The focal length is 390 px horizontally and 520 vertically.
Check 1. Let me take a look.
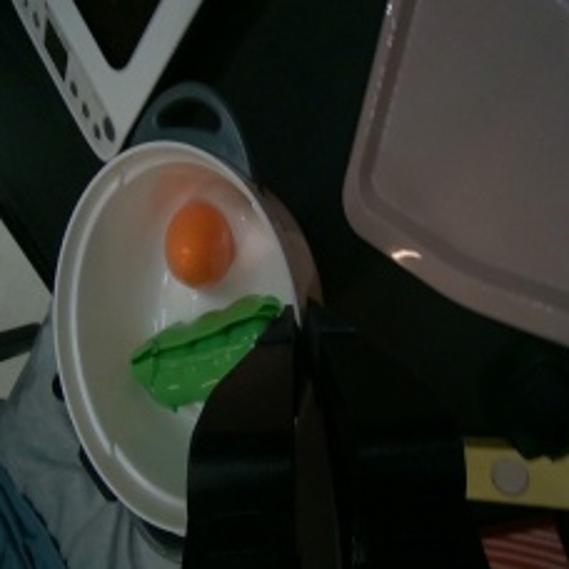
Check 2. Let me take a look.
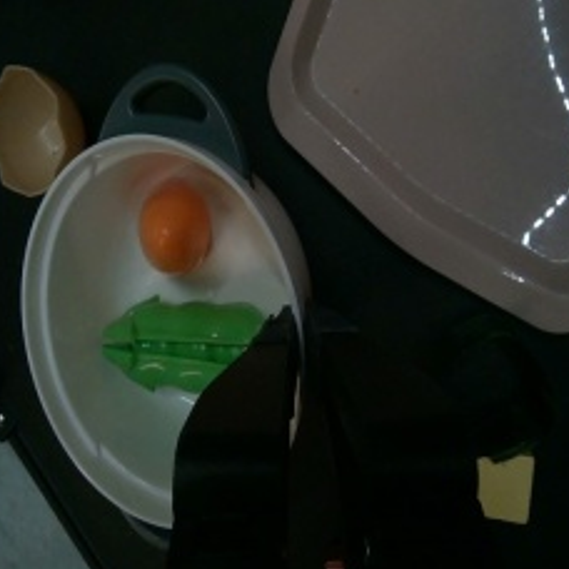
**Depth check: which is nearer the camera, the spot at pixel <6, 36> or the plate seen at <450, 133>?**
the plate seen at <450, 133>

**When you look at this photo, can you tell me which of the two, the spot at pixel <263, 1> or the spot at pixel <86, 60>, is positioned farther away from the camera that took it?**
the spot at pixel <86, 60>

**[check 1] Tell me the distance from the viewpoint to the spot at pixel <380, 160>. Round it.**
about 8 in

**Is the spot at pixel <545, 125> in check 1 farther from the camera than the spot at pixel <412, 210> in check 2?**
yes

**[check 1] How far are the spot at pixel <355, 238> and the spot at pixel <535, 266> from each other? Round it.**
about 4 in

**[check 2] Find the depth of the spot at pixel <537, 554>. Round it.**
about 7 in

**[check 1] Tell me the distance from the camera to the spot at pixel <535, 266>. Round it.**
about 7 in

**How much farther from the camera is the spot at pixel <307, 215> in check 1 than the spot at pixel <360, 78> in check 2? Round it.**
3 in

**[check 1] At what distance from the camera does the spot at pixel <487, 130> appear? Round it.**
about 7 in

